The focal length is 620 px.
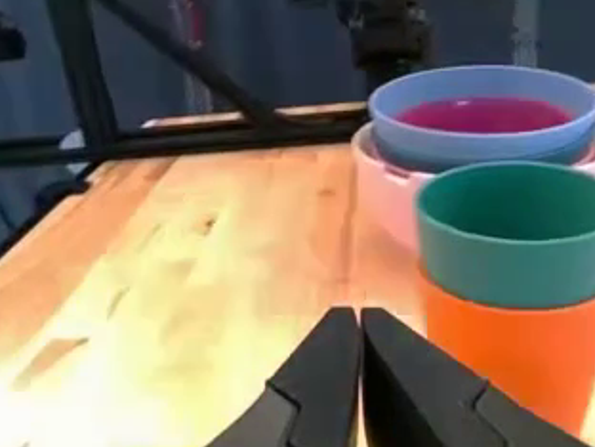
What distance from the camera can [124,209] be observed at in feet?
2.08

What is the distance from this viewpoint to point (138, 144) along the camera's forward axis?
79.9 centimetres

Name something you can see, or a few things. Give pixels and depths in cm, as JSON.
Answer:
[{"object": "grey-blue bowl", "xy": [485, 113], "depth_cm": 48.0}]

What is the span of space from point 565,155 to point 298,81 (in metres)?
1.46

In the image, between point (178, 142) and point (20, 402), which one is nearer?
point (20, 402)

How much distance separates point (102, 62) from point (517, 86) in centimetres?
51.3

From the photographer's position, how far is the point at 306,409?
67 mm

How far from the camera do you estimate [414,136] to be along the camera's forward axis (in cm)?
38.0

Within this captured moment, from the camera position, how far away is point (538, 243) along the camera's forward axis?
0.20m

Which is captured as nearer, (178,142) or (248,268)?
(248,268)

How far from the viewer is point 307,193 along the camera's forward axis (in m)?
0.61

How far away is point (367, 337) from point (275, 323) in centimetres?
32.2

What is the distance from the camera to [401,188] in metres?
0.39

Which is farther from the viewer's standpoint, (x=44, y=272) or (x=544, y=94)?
(x=44, y=272)

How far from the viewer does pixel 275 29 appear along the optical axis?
1.72 m

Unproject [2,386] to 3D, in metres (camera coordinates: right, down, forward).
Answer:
(-0.181, 0.100, 0.379)

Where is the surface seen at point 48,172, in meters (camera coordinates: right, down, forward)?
(-0.326, -0.066, 0.814)

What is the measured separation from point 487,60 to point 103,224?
1.33 m
